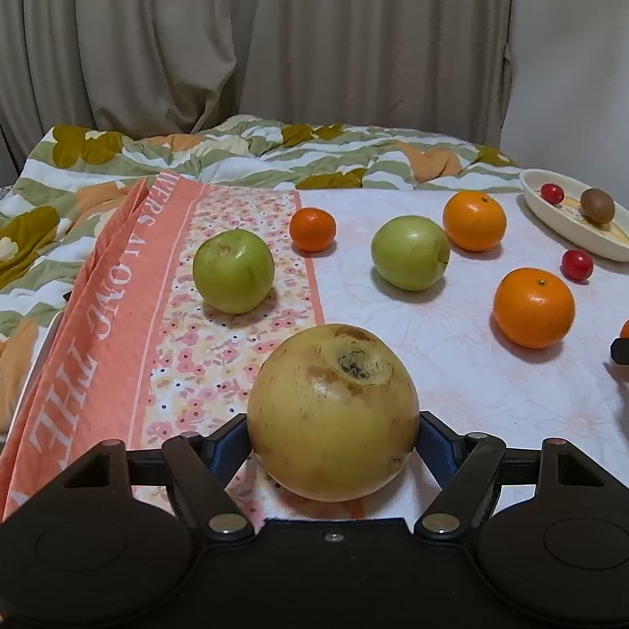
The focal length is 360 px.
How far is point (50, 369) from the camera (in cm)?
14.8
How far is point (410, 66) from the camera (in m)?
1.130
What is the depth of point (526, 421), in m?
0.183
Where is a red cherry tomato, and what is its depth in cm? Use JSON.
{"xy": [577, 262], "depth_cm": 27.2}
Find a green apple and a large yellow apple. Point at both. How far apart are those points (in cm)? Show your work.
Green apple: pixel (411, 247), depth ≈ 22.6 cm
Large yellow apple: pixel (333, 400), depth ≈ 11.3 cm
Gap across the image ≈ 9.3 cm
Depth gap = 22.6 − 11.3 = 11.3 cm
Distance = √(gap across the image² + depth gap²) = √(9.3² + 11.3²) = 14.6 cm
